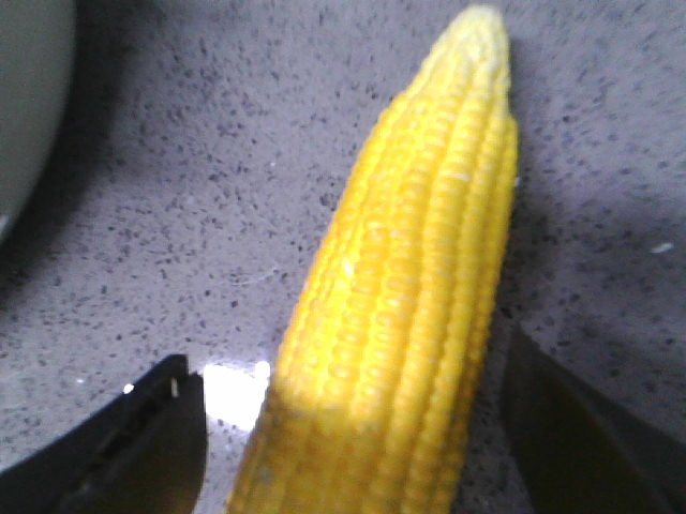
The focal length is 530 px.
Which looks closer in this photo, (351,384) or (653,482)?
(653,482)

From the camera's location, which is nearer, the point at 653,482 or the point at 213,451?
the point at 653,482

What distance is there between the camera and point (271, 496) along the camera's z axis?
0.12 meters

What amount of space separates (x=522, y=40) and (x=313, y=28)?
7.3cm

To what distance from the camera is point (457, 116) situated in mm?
134

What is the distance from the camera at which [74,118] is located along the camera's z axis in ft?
0.69

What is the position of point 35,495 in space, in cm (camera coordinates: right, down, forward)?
(-3.8, 3.1, 6.6)

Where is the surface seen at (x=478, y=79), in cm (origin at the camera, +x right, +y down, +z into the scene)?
(3.7, -4.4, 14.0)

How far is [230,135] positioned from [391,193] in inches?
3.37

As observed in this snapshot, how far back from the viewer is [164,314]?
0.18 m

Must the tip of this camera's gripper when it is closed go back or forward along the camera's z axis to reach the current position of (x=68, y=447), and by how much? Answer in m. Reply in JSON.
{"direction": "back", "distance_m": 0.038}

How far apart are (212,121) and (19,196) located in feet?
0.23

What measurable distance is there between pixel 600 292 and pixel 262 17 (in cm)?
15.1

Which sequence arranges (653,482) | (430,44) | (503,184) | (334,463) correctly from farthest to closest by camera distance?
(430,44)
(503,184)
(334,463)
(653,482)

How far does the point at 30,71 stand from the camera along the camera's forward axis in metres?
0.17

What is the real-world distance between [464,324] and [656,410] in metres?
0.06

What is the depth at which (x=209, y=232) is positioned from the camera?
0.18 metres

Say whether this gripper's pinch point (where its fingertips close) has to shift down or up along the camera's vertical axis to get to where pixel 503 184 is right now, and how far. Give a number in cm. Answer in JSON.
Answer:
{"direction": "up", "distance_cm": 4.7}

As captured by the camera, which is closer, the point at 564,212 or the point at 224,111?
the point at 564,212

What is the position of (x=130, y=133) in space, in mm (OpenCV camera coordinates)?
(-79, -42, 201)

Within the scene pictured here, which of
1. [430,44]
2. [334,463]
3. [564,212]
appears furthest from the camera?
[430,44]

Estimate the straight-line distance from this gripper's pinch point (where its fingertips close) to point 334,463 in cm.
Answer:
1.5

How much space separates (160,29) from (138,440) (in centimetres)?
17.5

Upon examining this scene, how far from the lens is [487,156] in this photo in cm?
13.1

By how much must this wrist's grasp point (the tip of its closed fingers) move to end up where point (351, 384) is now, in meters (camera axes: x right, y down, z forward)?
(0.000, -0.001, -0.001)

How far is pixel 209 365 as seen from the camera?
0.17 metres

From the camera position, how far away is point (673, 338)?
14.2cm
